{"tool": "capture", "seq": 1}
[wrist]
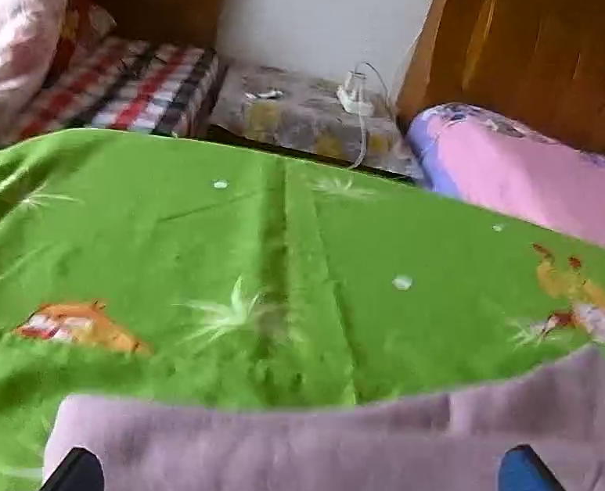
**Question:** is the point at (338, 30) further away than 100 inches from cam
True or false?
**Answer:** False

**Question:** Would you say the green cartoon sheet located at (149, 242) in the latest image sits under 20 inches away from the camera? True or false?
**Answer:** True

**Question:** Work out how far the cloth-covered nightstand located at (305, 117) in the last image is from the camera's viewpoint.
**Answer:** Roughly 45.6 inches

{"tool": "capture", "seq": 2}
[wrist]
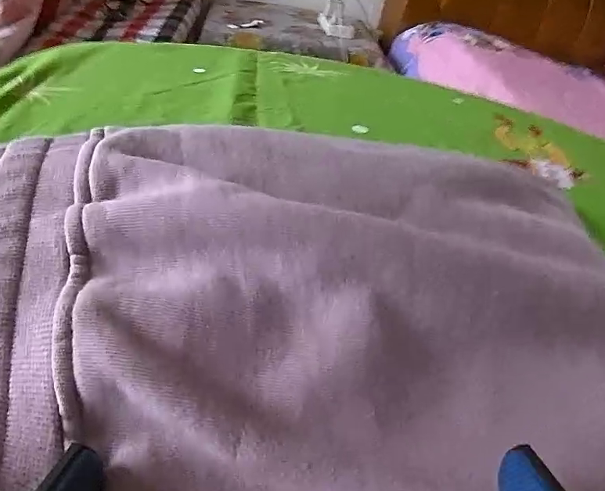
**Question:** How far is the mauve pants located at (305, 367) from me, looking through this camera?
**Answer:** Roughly 5.3 inches

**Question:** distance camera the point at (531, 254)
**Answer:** Roughly 8.1 inches

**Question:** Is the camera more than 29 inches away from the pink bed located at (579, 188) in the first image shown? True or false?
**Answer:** True

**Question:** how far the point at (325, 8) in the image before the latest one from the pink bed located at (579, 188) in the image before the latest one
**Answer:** Roughly 34.9 inches

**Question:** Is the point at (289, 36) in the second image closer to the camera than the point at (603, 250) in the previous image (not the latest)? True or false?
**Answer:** False

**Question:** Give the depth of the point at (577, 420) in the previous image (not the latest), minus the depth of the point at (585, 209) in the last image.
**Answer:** -5.7 inches

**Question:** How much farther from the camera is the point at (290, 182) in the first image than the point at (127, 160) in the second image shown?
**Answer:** 9.2 inches

